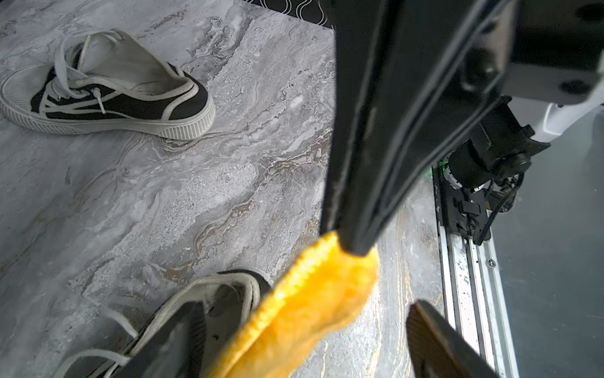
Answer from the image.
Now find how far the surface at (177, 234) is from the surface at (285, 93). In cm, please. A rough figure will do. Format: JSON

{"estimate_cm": 26}

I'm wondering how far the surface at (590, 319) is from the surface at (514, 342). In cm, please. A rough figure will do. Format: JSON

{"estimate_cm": 14}

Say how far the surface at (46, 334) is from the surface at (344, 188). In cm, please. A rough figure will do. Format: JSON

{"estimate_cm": 35}

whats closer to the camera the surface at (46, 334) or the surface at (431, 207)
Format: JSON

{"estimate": "surface at (46, 334)"}

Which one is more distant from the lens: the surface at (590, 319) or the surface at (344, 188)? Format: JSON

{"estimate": "surface at (590, 319)"}

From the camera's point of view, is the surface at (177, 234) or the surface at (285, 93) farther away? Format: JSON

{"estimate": "surface at (285, 93)"}

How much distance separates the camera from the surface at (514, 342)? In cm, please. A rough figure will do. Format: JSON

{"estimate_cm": 40}

